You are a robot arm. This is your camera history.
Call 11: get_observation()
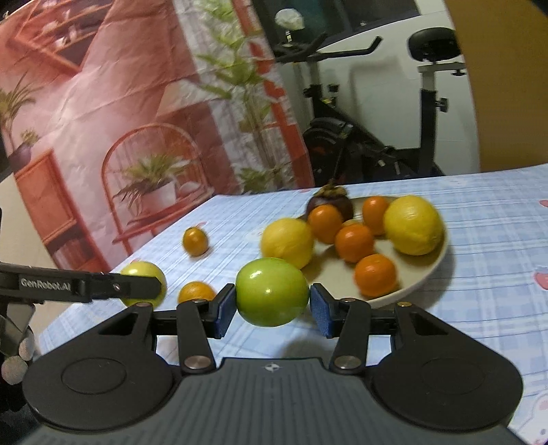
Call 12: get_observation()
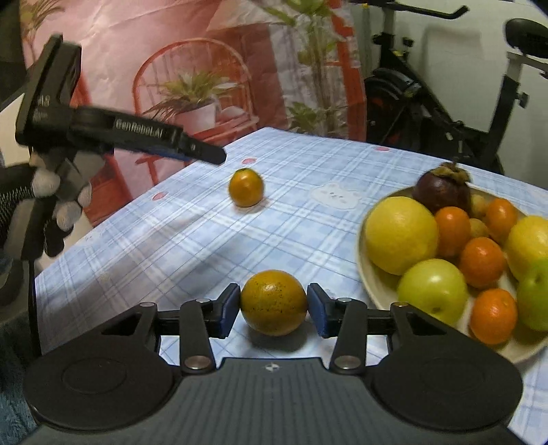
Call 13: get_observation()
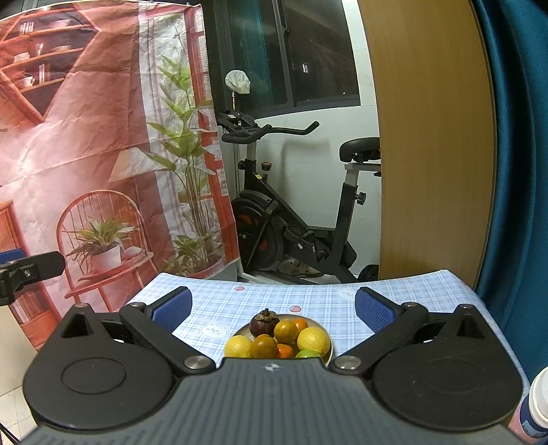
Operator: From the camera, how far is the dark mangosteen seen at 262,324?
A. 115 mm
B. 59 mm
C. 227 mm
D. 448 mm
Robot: D
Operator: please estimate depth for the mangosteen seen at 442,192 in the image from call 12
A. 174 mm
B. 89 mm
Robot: A
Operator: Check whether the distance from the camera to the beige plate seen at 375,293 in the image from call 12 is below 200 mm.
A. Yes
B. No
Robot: A
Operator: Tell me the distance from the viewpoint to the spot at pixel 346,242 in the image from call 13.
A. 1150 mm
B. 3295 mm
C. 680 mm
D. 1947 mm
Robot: A
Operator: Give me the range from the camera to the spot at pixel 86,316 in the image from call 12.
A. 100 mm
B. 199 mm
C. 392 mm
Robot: B
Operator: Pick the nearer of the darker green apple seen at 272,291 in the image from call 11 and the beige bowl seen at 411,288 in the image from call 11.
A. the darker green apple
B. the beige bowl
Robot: A
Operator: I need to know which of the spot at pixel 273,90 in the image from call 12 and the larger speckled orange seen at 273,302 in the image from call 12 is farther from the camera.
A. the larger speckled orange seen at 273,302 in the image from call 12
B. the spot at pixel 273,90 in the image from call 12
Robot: B
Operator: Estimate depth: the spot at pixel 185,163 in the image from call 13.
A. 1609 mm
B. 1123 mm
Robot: B
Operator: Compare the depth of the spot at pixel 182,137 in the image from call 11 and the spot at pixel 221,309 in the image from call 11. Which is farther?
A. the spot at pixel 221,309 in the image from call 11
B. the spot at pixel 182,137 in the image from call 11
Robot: B
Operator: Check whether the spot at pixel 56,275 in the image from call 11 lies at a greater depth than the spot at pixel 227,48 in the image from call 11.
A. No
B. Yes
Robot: A
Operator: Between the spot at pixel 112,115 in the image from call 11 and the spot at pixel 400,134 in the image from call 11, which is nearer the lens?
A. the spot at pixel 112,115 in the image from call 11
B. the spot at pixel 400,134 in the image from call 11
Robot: A
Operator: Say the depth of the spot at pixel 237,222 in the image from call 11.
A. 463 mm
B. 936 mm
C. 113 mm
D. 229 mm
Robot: A
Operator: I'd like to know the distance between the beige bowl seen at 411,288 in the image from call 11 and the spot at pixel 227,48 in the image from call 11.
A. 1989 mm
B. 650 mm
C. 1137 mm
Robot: C
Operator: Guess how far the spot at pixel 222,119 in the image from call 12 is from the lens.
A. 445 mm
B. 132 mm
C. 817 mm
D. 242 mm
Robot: C
